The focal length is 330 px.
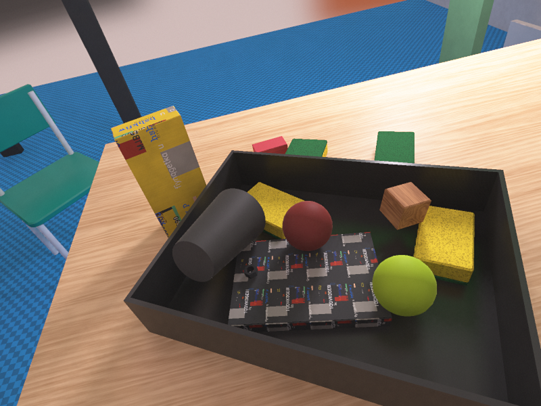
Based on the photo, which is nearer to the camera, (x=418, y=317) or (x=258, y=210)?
(x=418, y=317)

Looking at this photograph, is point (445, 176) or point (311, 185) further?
point (311, 185)

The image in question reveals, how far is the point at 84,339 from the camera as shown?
1.425ft

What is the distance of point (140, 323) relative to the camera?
1.439 feet

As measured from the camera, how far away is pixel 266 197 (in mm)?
533

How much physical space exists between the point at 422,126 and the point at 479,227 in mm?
279

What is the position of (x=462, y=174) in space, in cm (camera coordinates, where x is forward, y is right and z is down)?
(45.5, 26.2, -3.8)

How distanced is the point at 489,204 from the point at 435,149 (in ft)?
0.597

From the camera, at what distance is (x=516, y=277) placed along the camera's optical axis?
329 mm

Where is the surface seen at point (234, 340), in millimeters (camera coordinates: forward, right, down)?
(343, -37, 142)

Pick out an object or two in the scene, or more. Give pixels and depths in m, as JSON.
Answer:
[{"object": "ball", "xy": [307, 226], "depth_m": 0.413}, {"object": "nut", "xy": [249, 268], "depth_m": 0.444}, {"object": "cube", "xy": [404, 205], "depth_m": 0.411}, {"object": "cup", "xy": [219, 235], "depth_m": 0.393}]

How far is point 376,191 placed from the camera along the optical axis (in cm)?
52.3

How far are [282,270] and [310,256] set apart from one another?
1.69 inches

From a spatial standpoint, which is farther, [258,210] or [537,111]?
[537,111]

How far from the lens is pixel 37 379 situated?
40.4cm

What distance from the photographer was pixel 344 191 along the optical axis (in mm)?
545

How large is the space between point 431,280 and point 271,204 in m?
0.255

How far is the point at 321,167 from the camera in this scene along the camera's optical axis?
0.528 m
